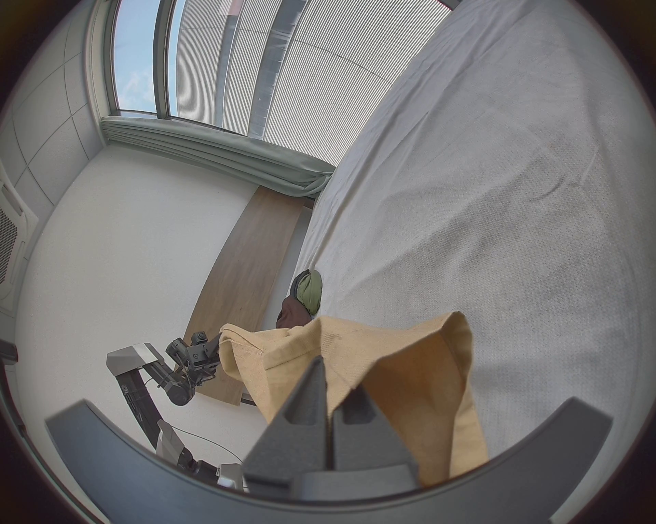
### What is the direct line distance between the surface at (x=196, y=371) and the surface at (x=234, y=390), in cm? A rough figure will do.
62 centimetres

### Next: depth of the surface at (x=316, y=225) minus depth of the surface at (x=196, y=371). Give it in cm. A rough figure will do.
63 centimetres

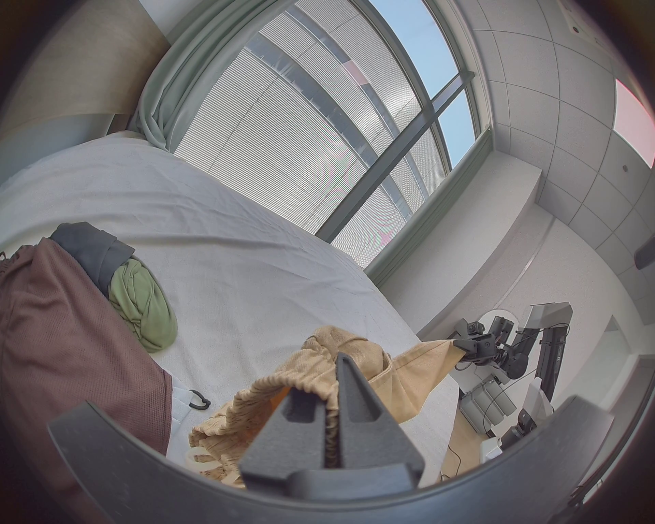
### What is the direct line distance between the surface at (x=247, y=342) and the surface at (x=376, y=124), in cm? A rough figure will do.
162 centimetres

